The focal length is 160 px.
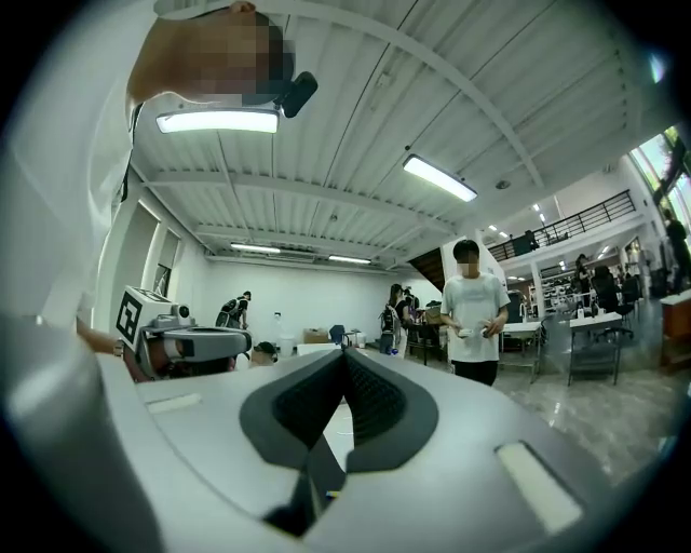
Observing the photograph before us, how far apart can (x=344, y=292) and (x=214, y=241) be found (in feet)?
14.43

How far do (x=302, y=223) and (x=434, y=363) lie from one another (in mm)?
4015

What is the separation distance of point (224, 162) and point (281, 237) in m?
2.38

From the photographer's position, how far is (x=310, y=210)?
2870mm

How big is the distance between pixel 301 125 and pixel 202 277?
16.926 ft

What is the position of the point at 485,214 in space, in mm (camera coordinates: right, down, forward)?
(2593, -1091, 2423)

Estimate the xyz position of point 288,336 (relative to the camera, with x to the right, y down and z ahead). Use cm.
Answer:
(-158.3, 176.0, 424.5)

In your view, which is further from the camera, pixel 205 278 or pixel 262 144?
pixel 205 278

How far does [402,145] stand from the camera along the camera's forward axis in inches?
59.89

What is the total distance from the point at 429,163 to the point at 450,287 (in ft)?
4.23

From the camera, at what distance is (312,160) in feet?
5.83

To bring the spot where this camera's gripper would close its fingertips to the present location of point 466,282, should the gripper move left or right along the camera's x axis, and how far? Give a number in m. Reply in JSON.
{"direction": "right", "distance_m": 0.913}

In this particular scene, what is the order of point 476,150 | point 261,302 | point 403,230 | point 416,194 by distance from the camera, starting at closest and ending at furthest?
point 476,150 → point 416,194 → point 403,230 → point 261,302

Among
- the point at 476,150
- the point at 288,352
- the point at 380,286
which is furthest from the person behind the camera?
the point at 380,286

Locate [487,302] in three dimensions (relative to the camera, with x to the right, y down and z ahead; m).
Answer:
(1.026, 0.218, 0.966)

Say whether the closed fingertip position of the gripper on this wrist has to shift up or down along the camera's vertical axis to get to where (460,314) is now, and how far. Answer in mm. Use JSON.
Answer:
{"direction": "down", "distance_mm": 264}

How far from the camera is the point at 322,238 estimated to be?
13.322ft

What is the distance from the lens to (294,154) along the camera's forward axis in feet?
5.49

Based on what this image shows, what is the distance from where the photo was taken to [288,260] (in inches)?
197.43

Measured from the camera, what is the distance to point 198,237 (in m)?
3.38

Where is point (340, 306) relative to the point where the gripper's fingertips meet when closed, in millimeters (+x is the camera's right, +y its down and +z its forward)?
(-174, 1062, 5312)

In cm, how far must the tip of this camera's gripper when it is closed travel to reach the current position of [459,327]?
132.5

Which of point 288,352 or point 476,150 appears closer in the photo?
point 476,150

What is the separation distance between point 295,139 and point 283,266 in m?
4.23

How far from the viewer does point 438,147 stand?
146.9 cm

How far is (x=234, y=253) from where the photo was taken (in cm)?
480.6

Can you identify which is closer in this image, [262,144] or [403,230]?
[262,144]
